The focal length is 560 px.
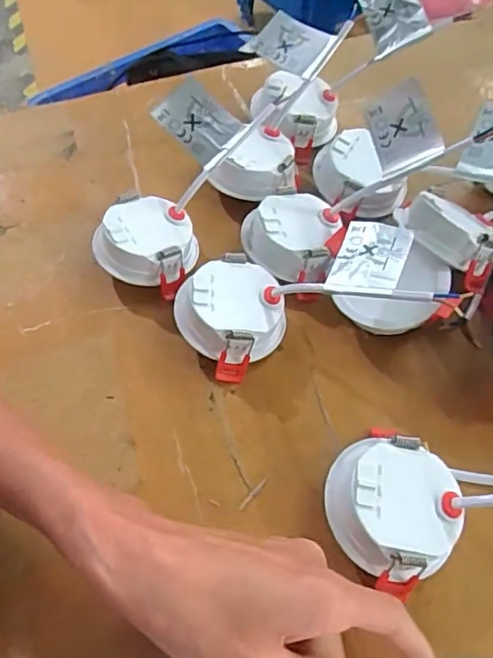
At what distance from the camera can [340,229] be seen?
0.377 m

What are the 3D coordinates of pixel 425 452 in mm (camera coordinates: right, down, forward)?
(95, 66, 305)

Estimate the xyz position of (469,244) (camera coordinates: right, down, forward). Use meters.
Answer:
(0.138, -0.052, 0.352)

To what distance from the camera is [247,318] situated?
1.123 ft

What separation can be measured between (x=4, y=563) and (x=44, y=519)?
3.46 inches

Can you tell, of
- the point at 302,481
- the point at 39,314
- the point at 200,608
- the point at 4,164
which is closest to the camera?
the point at 200,608

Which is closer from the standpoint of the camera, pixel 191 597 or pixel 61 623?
pixel 191 597

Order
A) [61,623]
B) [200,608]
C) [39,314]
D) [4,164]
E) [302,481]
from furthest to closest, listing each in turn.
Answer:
1. [4,164]
2. [39,314]
3. [302,481]
4. [61,623]
5. [200,608]

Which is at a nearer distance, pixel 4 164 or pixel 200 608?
pixel 200 608

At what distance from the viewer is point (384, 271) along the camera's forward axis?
0.325m

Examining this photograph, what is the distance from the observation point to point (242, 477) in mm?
323

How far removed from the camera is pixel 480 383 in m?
0.354

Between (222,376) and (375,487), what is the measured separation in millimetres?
114

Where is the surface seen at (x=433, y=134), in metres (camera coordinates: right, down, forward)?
(0.115, -0.119, 0.345)

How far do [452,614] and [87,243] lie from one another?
12.68 inches

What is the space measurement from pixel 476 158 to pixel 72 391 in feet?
1.010

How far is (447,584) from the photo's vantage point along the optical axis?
296 millimetres

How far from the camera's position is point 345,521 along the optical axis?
11.47 inches

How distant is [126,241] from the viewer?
1.208 feet

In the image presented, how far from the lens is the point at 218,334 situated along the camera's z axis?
33.9cm

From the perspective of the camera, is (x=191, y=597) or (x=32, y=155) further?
(x=32, y=155)

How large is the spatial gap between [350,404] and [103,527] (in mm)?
172

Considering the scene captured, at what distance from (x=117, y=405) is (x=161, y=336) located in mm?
55
